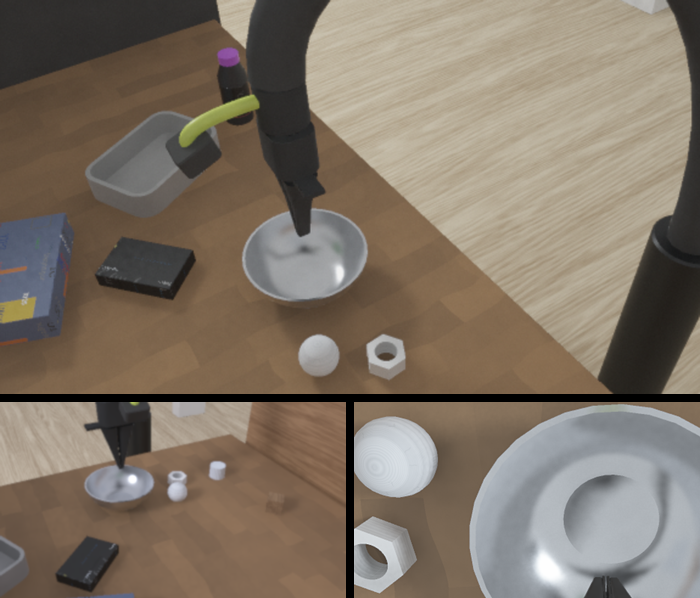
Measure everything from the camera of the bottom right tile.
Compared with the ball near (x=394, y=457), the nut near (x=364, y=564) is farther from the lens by 6.2 centimetres.
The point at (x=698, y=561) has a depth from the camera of 22.4 centimetres.
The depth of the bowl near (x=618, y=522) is 24.1 centimetres.
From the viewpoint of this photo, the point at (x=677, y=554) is 23.5 centimetres away.
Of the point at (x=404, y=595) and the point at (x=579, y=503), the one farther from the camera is the point at (x=404, y=595).
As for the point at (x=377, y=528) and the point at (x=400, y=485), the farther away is the point at (x=377, y=528).
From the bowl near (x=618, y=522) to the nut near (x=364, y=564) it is 16.4 centimetres.
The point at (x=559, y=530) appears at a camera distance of 24.9 centimetres.
